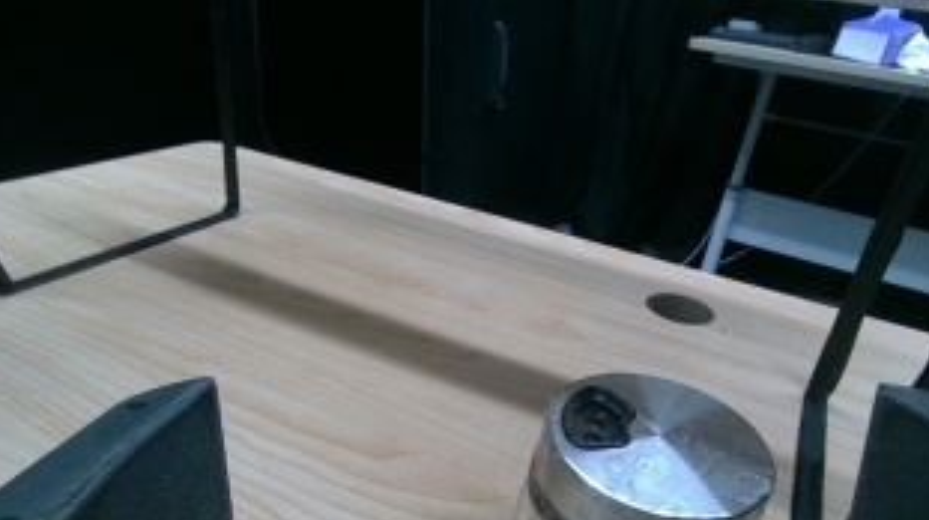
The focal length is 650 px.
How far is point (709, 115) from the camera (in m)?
1.917
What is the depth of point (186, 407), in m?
0.080
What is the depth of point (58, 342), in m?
0.351
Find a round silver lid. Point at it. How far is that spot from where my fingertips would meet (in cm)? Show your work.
Where the fingertips would meet: pixel (531, 393), depth ~ 11.2 cm
Round silver lid: pixel (655, 467), depth ~ 14.3 cm
Forward = object depth - fingertip depth = 14.3 - 11.2 = 3.1 cm
Right of the fingertips ~ 3.0 cm
Down from the fingertips ~ 1.8 cm
Straight-line distance = sqrt(forward**2 + right**2 + down**2) = sqrt(3.1**2 + 3.0**2 + 1.8**2) = 4.7 cm
